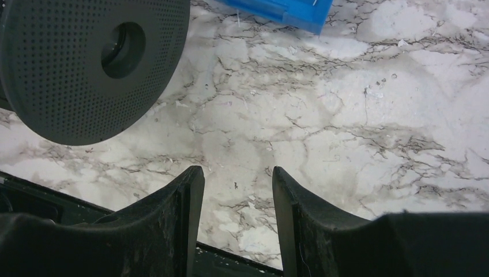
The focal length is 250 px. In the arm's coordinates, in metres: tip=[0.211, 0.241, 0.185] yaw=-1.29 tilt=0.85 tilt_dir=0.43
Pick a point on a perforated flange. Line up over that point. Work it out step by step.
Perforated flange: at (78, 99)
Spot straight below the gripper: (265, 149)
Offset right in the image ≈ -0.139 m
Offset up in the image ≈ 0.052 m
Image right, in the arm's axes = (cos(yaw), sin(yaw)) = (cos(-1.29), sin(-1.29)) = (0.277, -0.961)
Image up, in the arm's axes = (-sin(yaw), cos(yaw)) = (0.961, 0.277)
Move = offset right × image right + offset up × image up = -0.139 × (0.277, -0.961) + 0.052 × (0.961, 0.277) = (0.011, 0.148) m
Goal = tip + move = (0.211, 0.241) + (0.011, 0.148) = (0.222, 0.389) m
Distance to move = √(0.011² + 0.148²) = 0.148 m
Lined up already (within 0.02 m)? 0.148 ≥ 0.02, so no
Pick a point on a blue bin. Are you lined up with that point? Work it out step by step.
Blue bin: at (301, 14)
Spot straight below the gripper: (265, 149)
Offset right in the image ≈ 0.043 m
Offset up in the image ≈ 0.138 m
Image right, in the arm's axes = (cos(yaw), sin(yaw)) = (cos(-1.29), sin(-1.29)) = (0.277, -0.961)
Image up, in the arm's axes = (-sin(yaw), cos(yaw)) = (0.961, 0.277)
Move = offset right × image right + offset up × image up = 0.043 × (0.277, -0.961) + 0.138 × (0.961, 0.277) = (0.145, -0.003) m
Goal = tip + move = (0.211, 0.241) + (0.145, -0.003) = (0.356, 0.238) m
Distance to move = √(0.145² + (-0.003)²) = 0.145 m
Lined up (within 0.02 m)? 0.145 ≥ 0.02, so no
